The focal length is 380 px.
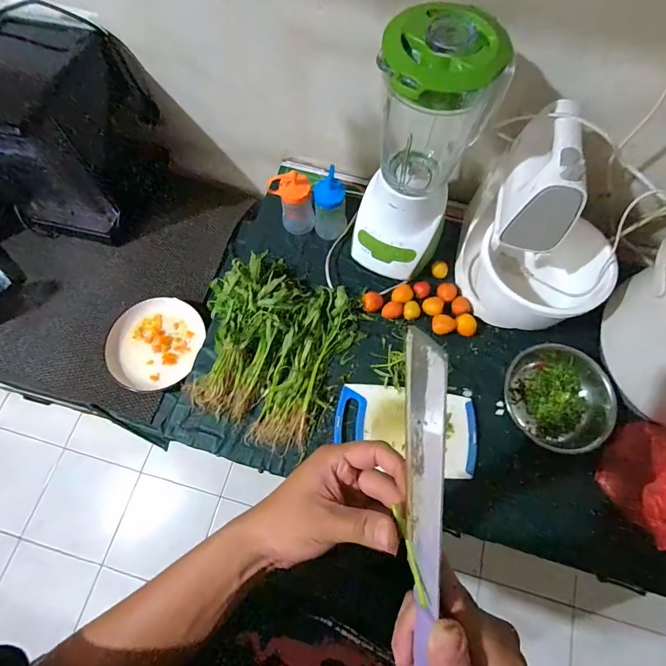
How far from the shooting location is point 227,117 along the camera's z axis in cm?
81.7

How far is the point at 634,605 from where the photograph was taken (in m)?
1.219

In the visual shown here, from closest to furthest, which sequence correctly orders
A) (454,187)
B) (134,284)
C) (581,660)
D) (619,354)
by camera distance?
1. (619,354)
2. (454,187)
3. (134,284)
4. (581,660)

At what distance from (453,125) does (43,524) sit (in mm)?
1703

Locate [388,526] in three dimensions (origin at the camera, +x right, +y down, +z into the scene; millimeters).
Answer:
(36, 124, 246)

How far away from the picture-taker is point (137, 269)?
0.975 metres

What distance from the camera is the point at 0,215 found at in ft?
2.691

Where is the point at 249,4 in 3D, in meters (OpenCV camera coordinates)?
(-0.148, -0.582, 0.679)

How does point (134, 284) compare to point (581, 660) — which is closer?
point (134, 284)

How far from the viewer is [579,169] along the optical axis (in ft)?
1.581

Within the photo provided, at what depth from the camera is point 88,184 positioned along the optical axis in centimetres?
84.8

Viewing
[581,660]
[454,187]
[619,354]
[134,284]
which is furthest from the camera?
[581,660]

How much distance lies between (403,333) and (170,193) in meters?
0.686

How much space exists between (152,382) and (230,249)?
0.344 meters

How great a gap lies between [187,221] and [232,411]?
585mm

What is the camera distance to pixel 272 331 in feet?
2.266

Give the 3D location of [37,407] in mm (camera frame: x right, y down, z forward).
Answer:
(-1117, 280, 1446)

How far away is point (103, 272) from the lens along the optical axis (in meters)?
0.943

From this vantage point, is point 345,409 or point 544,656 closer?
point 345,409

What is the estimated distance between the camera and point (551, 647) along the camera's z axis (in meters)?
1.208

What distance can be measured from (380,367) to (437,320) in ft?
0.459

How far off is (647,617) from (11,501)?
85.12 inches
